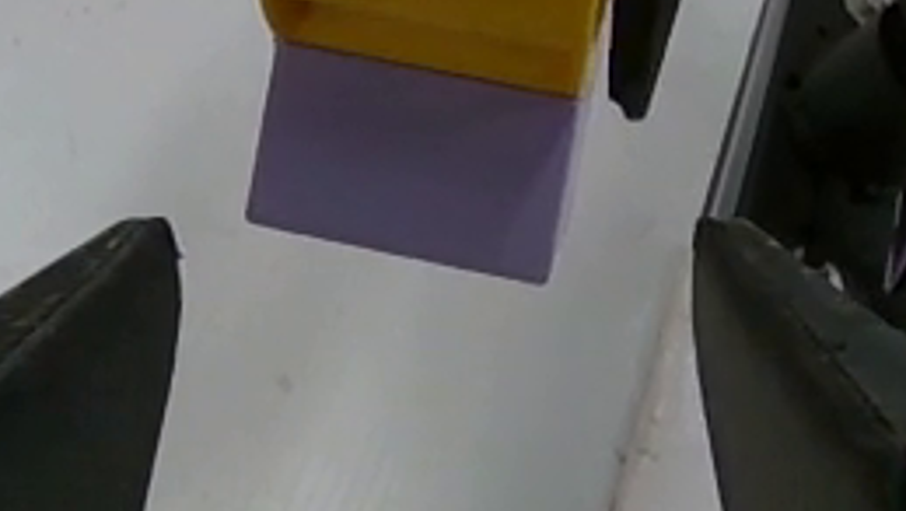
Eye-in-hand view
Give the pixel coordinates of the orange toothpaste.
not in the image
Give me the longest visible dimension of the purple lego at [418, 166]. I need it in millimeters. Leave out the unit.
30
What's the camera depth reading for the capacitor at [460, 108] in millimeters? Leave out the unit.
no capacitor in view
